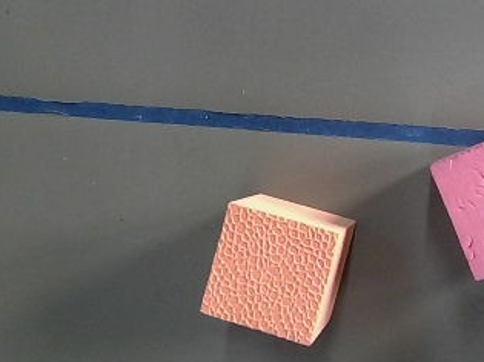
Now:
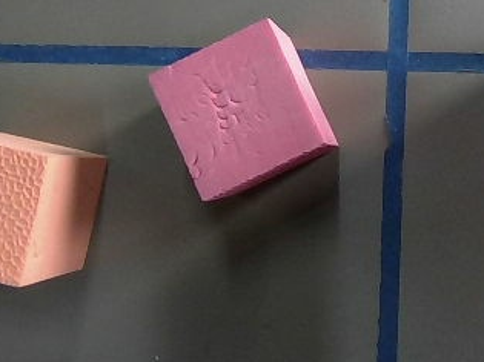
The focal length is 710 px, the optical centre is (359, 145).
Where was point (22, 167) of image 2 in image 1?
[315, 242]
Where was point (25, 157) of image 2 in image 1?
[319, 232]
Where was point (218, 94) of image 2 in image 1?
out of view
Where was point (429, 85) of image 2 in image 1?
out of view
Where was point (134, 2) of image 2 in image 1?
[385, 83]
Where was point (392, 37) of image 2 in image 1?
out of view
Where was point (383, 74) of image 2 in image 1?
out of view
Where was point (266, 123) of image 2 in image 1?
out of view
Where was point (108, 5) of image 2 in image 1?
[361, 85]
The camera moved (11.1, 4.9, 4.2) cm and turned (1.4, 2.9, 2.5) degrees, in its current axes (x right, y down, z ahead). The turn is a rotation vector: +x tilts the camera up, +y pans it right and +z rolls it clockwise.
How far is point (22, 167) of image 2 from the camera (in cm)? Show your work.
In image 1: (315, 242)
Lens distortion: small
Corrected for the turn = (315, 242) rotated by (-1.4, -2.9, -2.5) degrees = (283, 263)
Parallax in x = 283 - 22 = 261 px
Pixels from centre = 283 - 359 = -76 px
Depth = (focal length * move right - pixels from centre * move ahead) / parallax = (710 * 11.1 - (-76) * 4.2) / 261 = (7881 - (-319.2)) / 261 = 8200.2 / 261 = 31.4 cm
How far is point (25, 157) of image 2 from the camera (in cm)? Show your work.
In image 1: (319, 232)
Lens distortion: small
Corrected for the turn = (319, 232) rotated by (-1.4, -2.9, -2.5) degrees = (287, 253)
Parallax in x = 287 - 25 = 262 px
Pixels from centre = 287 - 359 = -72 px
Depth = (focal length * move right - pixels from centre * move ahead) / parallax = (710 * 11.1 - (-72) * 4.2) / 262 = (7881 - (-302.4)) / 262 = 8183.4 / 262 = 31.2 cm
